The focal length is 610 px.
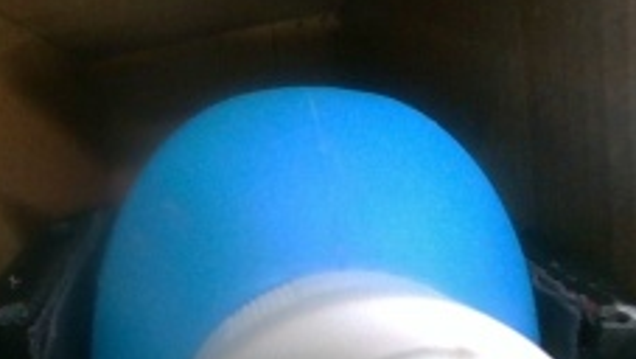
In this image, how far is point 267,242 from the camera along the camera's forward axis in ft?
0.23

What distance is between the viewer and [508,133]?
0.310 feet

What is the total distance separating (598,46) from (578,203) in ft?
0.07

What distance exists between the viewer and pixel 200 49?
0.23 m

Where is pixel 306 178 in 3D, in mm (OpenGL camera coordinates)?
(-2, 0, -74)

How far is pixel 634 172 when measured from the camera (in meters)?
0.08

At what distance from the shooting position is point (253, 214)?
7.2cm

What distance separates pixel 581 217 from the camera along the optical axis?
81 mm

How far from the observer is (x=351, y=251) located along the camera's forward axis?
0.07 m

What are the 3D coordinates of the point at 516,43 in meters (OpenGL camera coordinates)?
(0.029, 0.020, -0.099)

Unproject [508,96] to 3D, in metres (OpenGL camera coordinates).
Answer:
(0.027, 0.012, -0.093)

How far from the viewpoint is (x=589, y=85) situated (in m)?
0.09

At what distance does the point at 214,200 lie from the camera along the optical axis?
7.3 cm
